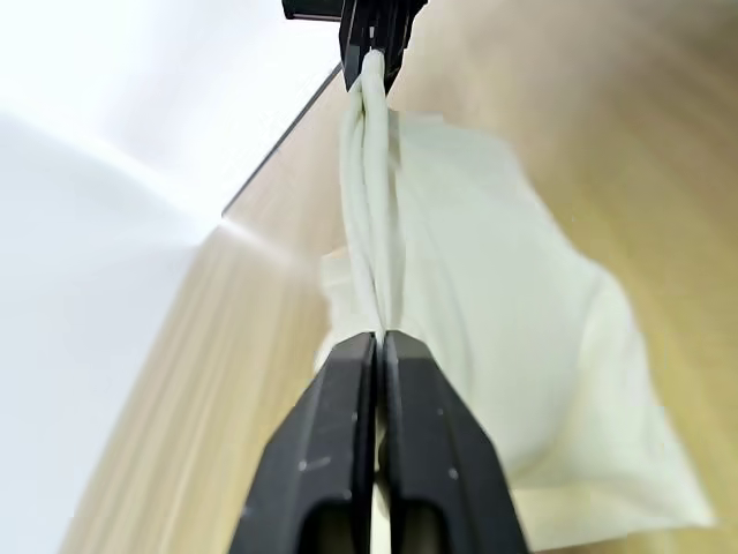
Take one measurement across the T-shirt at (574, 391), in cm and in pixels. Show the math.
Real span ≈ 15.4 cm
Edges: (341, 200), (707, 500)
Span in the image = √((707 - 341)² + (500 - 200)²) = 473 px
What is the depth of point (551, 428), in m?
0.133
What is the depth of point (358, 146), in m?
0.137
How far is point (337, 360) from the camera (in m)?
0.080
